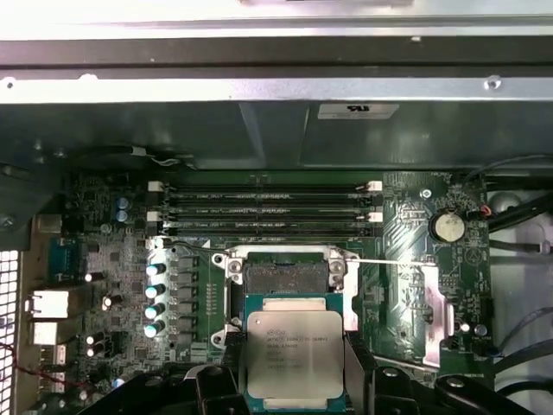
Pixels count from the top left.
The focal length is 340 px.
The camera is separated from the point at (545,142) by 17.4 centimetres.
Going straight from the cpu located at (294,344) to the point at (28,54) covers 14.1 centimetres.
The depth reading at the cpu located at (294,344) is 15.1 centimetres.
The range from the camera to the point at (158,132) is 16.7 centimetres.
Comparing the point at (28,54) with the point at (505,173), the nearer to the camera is the point at (28,54).
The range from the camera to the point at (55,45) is 9.8 centimetres.
